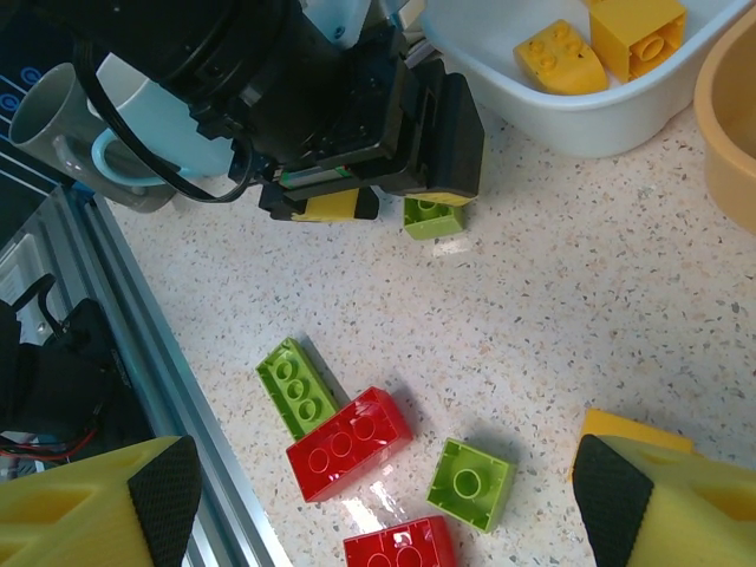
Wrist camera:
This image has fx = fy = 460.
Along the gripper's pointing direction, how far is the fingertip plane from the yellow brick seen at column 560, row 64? 9.2 inches
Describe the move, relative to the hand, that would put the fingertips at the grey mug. Left: 9.8 inches, up: 1.1 inches, forward: 11.5 inches
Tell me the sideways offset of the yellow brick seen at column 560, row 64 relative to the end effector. Right: 4.1 inches
